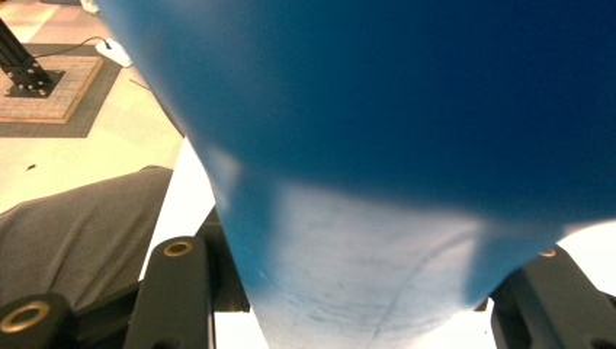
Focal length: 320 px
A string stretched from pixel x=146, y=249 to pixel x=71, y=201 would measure 0.11m.
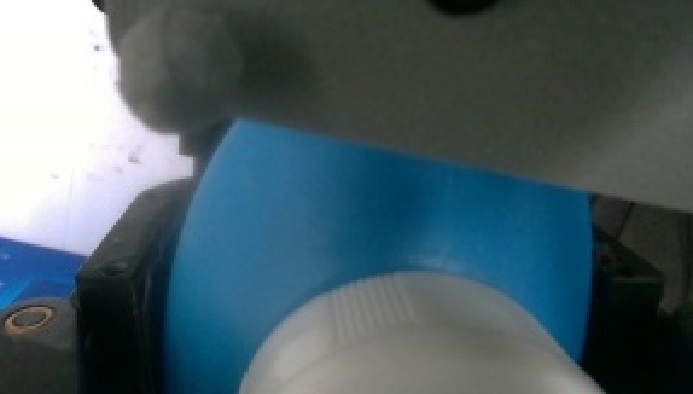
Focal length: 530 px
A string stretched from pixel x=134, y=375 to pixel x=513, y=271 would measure 0.06m.
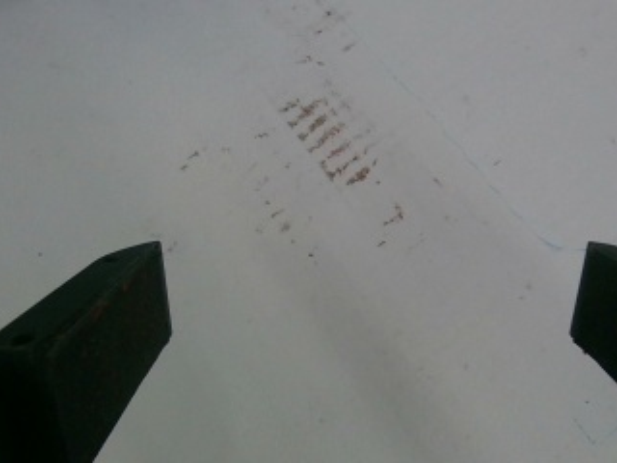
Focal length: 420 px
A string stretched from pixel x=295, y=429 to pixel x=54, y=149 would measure 0.23m.
